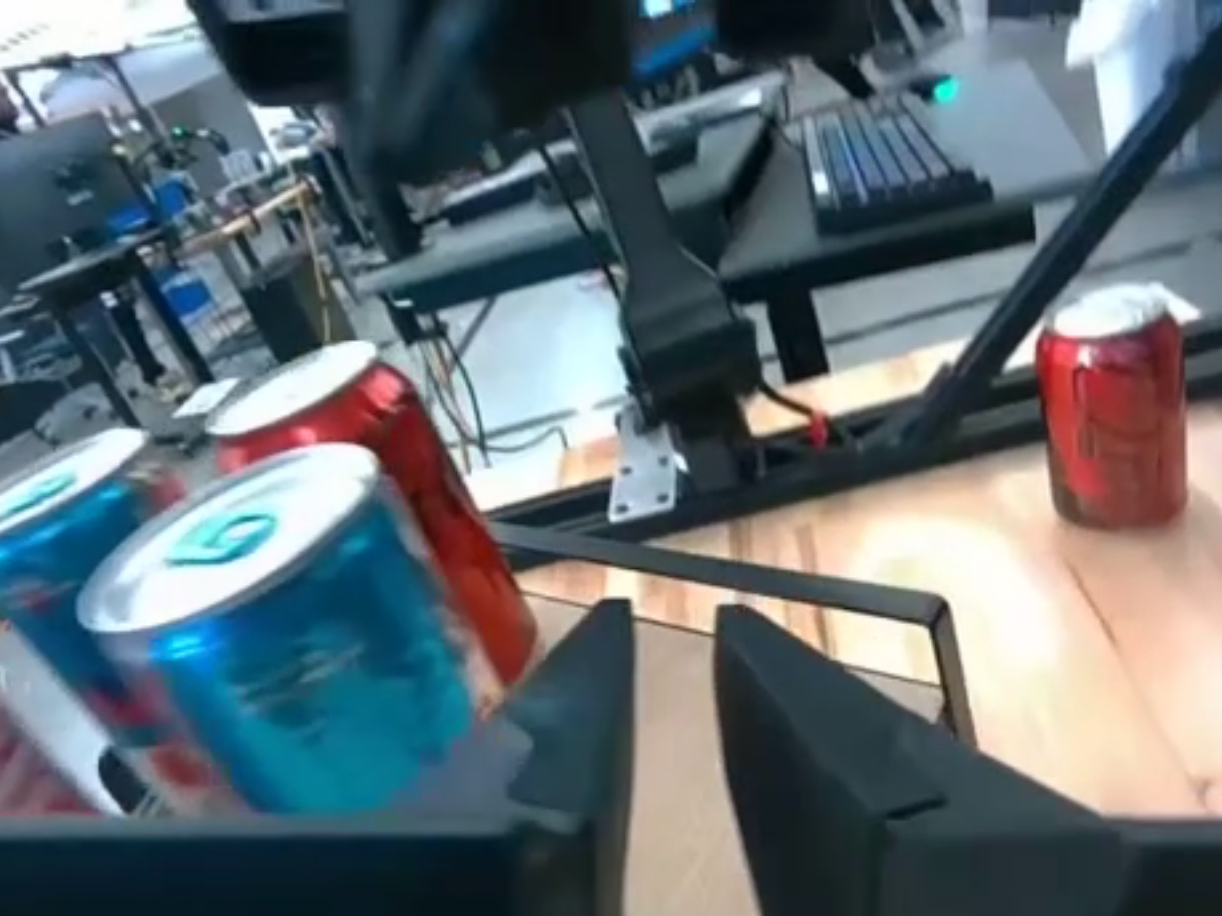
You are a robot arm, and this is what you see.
Suppose the picture is reflected across a vertical line. Would the silver-and-blue can at (30, 536) then sit to the left or right of the red can at (1111, 350)?
Options: right | left

right

Moving straight at a fixed speed, which of the red can at (1111, 350) or the silver-and-blue can at (30, 536) would take the camera fewer seconds to touch?
Options: the silver-and-blue can | the red can

the silver-and-blue can

Is a small leftward camera yaw a good way to centre the silver-and-blue can at (30, 536)?
Options: no | yes

yes

To centre the red can at (1111, 350) in the photo, should the camera be panned right or left?
Options: right | left

right

